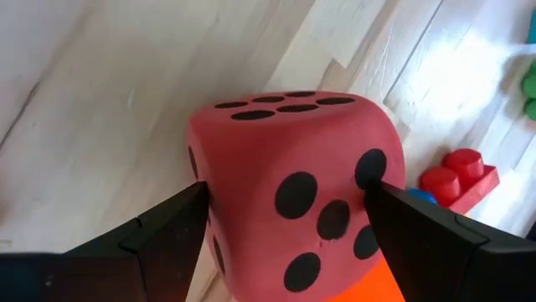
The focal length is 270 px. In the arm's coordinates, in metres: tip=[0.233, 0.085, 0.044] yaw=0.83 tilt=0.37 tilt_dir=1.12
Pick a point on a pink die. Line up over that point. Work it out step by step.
Pink die: at (294, 184)
Where the gripper would land: (292, 195)
Gap right in the image ≈ -0.010 m
Gap up in the image ≈ 0.014 m
Image right, in the arm's axes = (cos(yaw), sin(yaw)) = (cos(0.83), sin(0.83)) = (0.675, 0.738)
Image up, in the arm's axes = (-sin(yaw), cos(yaw)) = (-0.738, 0.675)
Move = gap right · image right + gap up · image up = -0.010 · (0.675, 0.738) + 0.014 · (-0.738, 0.675) = (-0.017, 0.002) m
Goal = tip + move = (0.233, 0.085) + (-0.017, 0.002) = (0.216, 0.087) m
Distance to move = √((-0.017)² + 0.002²) = 0.017 m
Already lined up (within 0.02 m)? 0.017 < 0.02, so yes
